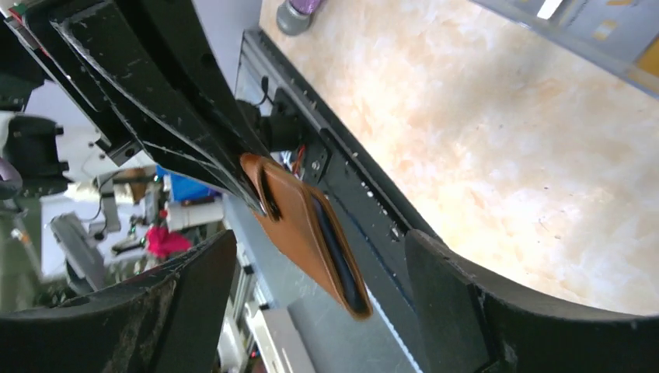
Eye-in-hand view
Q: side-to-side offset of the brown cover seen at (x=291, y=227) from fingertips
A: 1.5 centimetres left
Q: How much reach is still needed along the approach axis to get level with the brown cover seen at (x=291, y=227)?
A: 1.2 centimetres
